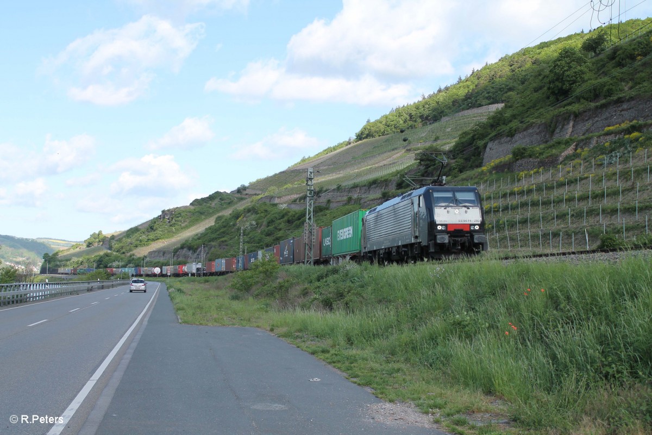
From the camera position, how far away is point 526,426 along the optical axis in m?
6.21

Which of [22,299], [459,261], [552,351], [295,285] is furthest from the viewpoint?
[22,299]

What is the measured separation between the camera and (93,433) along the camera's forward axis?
5.89 m

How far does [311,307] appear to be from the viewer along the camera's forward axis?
20.2m

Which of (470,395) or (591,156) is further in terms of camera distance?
(591,156)

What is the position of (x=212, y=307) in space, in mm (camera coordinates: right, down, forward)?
(-5512, 4354, 26562)

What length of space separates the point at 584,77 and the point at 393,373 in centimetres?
6107

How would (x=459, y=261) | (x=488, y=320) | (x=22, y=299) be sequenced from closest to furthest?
(x=488, y=320), (x=459, y=261), (x=22, y=299)

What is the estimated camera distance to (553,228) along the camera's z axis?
3431 centimetres

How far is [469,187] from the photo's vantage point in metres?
23.1

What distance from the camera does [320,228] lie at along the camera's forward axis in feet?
153

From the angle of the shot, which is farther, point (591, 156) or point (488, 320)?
point (591, 156)

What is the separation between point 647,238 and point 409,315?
45.5 feet

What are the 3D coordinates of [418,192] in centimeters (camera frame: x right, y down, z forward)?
(397, -109, 2362)

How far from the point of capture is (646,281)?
26.5 ft

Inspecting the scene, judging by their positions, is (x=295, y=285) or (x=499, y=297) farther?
(x=295, y=285)

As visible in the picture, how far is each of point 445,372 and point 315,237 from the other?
119ft

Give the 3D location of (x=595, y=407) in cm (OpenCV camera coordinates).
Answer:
(308, 216, 625)

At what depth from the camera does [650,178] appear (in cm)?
3384

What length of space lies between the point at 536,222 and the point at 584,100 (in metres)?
24.8

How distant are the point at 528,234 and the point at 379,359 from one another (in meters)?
27.1

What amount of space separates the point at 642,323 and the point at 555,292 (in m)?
2.30

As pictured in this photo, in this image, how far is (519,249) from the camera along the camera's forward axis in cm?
3005
